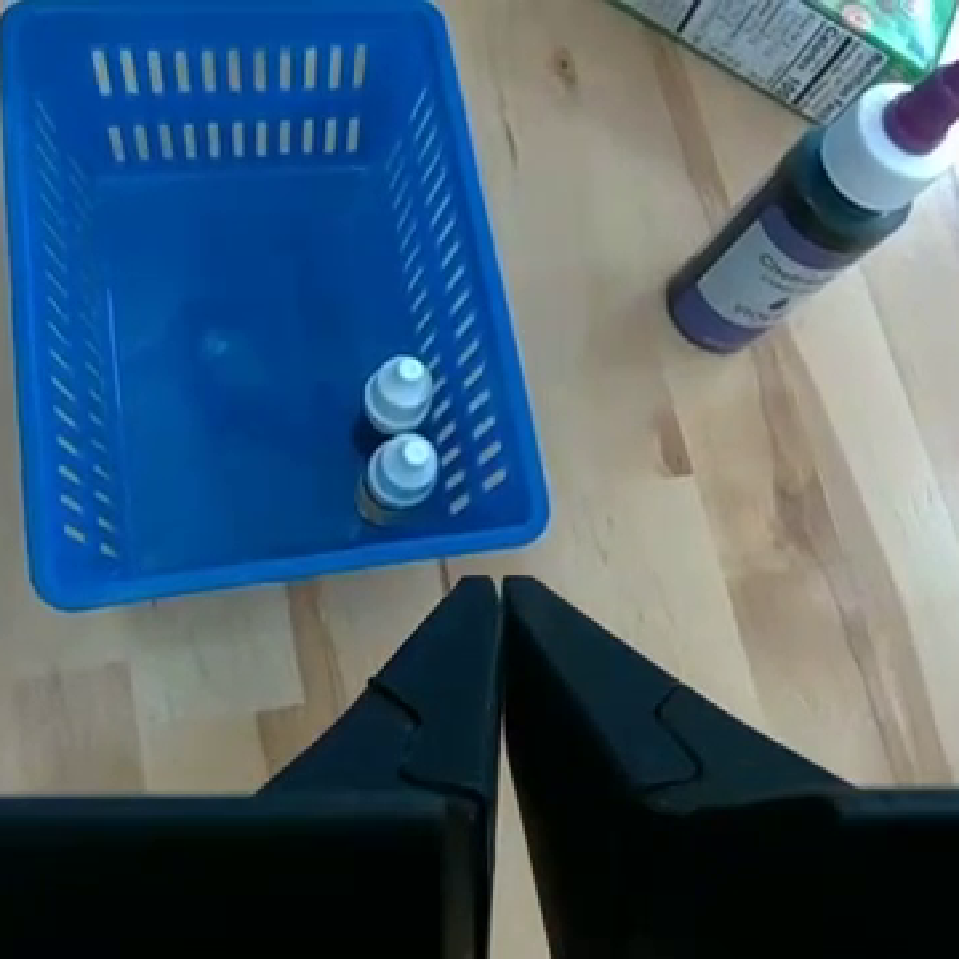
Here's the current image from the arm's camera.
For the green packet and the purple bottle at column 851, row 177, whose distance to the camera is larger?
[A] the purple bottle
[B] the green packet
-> [B]
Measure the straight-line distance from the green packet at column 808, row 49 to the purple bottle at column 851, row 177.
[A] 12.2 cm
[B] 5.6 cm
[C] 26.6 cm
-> [A]
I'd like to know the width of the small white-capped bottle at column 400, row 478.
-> 1.8 cm
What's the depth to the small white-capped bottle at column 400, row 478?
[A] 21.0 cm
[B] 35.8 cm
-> [A]
